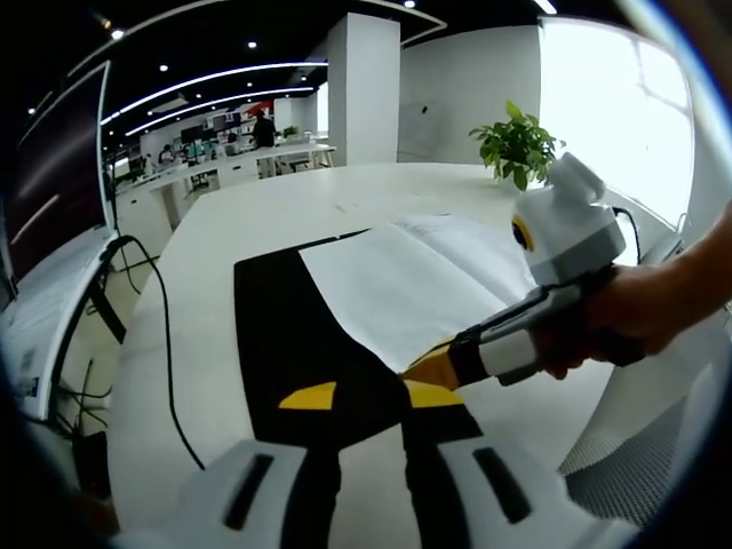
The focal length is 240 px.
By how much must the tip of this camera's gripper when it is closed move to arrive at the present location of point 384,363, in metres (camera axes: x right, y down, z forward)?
(0.011, 0.022, 0.095)

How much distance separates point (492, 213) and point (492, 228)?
11.7 cm

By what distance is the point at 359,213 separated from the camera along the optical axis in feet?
1.727

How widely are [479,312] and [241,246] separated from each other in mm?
406

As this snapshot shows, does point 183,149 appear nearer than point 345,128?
No

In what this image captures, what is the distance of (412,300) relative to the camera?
0.913 feet

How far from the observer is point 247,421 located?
15.6cm

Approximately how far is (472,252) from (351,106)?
277.5 centimetres

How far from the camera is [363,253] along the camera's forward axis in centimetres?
37.1

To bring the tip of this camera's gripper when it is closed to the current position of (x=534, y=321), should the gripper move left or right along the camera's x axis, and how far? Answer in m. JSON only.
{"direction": "right", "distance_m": 0.089}

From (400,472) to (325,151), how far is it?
9.024 feet

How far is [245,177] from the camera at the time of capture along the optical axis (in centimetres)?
194.1

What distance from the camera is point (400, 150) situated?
3.524 m

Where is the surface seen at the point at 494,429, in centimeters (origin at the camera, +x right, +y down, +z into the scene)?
(10.5, 12.9, 15.0)

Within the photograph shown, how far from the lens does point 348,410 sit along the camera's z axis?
0.569ft

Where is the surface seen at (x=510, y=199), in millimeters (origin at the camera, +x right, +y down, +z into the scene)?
(500, -265, 713)

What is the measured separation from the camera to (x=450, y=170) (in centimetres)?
107.5

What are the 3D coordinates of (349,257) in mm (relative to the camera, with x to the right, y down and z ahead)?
(-29, -25, 361)

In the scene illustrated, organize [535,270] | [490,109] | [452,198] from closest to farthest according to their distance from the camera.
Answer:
[535,270] → [452,198] → [490,109]

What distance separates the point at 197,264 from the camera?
35.8 centimetres

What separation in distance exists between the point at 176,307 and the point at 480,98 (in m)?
3.232

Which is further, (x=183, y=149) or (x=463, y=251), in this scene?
(x=183, y=149)

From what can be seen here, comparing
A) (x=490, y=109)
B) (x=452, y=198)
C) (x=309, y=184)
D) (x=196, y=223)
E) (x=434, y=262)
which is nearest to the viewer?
(x=434, y=262)

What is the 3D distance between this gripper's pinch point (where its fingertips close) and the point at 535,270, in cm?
12.4

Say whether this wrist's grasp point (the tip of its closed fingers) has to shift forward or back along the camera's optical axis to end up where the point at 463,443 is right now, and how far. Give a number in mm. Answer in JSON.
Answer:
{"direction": "back", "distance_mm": 59}

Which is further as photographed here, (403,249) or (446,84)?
(446,84)

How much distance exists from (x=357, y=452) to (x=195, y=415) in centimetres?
15.0
